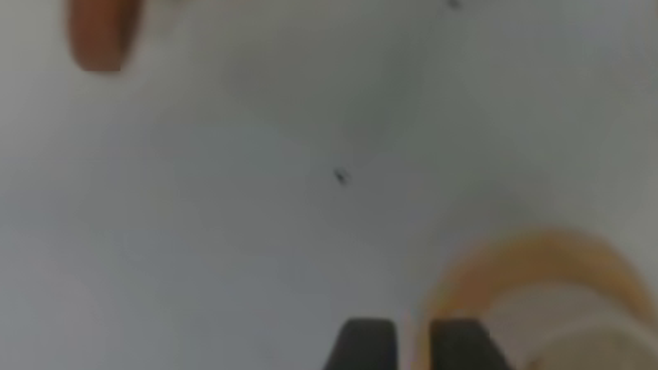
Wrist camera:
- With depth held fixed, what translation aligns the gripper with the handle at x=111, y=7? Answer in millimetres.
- left 63 mm / up 11 mm
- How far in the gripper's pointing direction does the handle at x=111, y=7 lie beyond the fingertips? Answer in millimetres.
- approx. 106 mm
